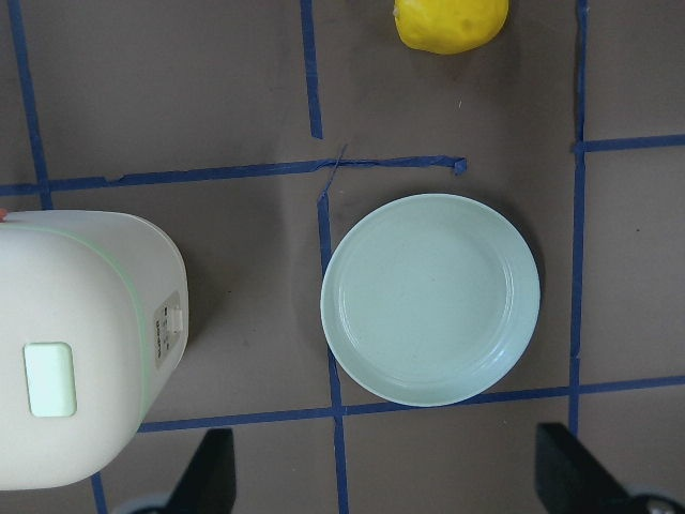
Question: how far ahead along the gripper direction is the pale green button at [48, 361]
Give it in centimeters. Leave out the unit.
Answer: 11.9

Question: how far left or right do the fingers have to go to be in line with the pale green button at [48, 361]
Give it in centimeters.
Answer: left by 18.0

